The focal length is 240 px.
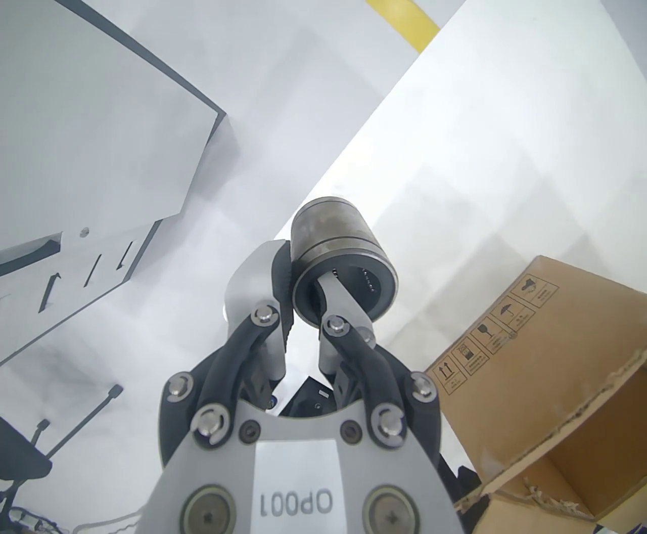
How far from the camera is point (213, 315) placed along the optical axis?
1.02 meters

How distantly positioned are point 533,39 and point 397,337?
38.1cm

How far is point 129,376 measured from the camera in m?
1.13

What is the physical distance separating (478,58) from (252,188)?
0.72 m

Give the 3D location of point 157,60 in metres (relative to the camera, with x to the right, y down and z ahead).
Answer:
(-0.254, -0.345, 0.386)

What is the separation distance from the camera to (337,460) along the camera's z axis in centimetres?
5.5

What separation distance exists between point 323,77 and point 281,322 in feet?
2.90

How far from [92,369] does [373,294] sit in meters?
1.55

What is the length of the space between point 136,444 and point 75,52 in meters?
1.83

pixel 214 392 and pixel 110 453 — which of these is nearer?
pixel 214 392

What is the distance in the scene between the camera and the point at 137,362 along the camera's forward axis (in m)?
1.10

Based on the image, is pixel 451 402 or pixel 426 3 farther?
pixel 426 3

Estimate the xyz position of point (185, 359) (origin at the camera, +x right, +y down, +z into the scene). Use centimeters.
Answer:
(-56.3, 44.3, 109.8)

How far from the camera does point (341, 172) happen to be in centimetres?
26.7

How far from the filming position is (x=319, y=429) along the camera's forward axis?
6.2 cm

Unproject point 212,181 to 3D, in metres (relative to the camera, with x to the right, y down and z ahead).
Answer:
(-0.331, -0.286, 0.836)

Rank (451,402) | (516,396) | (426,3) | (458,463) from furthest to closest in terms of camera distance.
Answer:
(426,3) > (458,463) > (451,402) > (516,396)

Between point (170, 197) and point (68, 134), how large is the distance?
0.41 metres

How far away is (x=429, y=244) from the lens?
29.7 centimetres

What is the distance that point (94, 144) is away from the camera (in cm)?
35.4

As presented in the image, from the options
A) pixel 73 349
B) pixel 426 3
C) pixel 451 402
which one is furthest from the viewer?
pixel 73 349

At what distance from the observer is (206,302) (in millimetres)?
998

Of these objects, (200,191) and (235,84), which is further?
(200,191)
